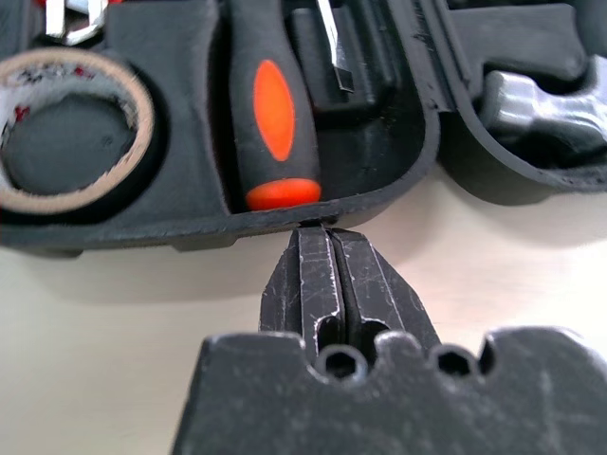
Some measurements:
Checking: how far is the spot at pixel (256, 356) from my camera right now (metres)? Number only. 0.051
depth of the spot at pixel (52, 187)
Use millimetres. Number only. 105
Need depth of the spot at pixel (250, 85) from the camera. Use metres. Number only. 0.117
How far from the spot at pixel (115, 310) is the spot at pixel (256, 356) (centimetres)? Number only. 8.2
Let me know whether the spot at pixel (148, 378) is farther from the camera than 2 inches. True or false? True.
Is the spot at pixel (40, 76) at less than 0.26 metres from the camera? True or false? True.
